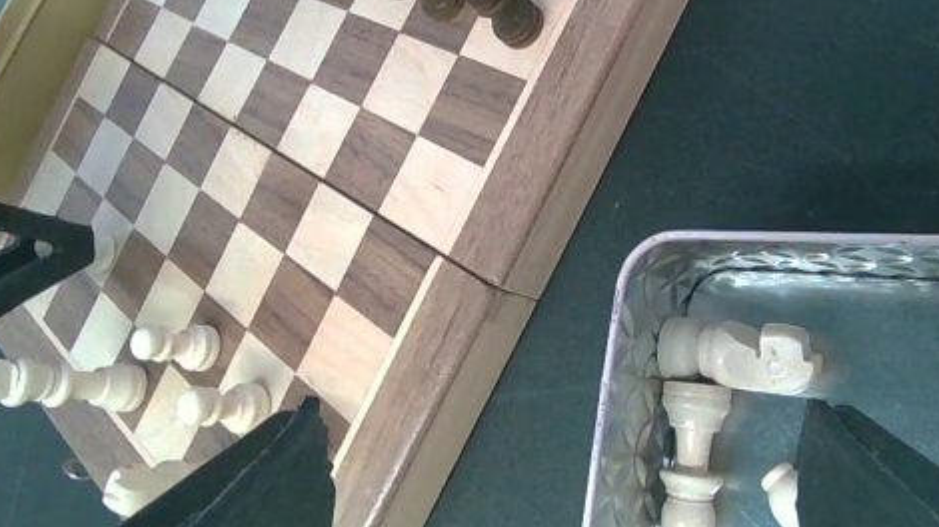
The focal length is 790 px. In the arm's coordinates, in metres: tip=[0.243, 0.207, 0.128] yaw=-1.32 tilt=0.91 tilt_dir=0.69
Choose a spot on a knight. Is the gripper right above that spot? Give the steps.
Knight: at (734, 352)
Going straight down, the gripper lands at: (792, 455)
Gap right in the picture ~ -0.007 m
Gap up in the picture ~ 0.024 m
Picture right, in the arm's axes = (cos(yaw), sin(yaw)) = (cos(-1.32), sin(-1.32)) = (0.248, -0.969)
Picture up, in the arm's axes = (-sin(yaw), cos(yaw)) = (0.969, 0.248)
Move = gap right * picture right + gap up * picture up = -0.007 * (0.248, -0.969) + 0.024 * (0.969, 0.248) = (0.022, 0.013) m
New position = tip + move = (0.243, 0.207) + (0.022, 0.013) = (0.265, 0.220) m
Distance to move = sqrt(0.022**2 + 0.013**2) = 0.026 m
Lined up (within 0.02 m)? 0.026 >= 0.02, so no
